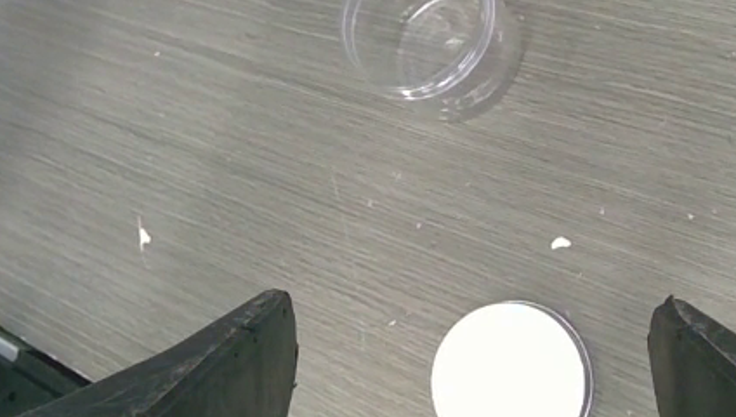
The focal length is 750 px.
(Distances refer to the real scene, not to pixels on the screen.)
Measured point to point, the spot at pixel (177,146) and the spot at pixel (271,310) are 40 cm apart.
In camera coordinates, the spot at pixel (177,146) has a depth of 52 cm.
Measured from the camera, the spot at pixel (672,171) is 36 cm away.
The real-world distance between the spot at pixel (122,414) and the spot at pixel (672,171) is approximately 33 cm.
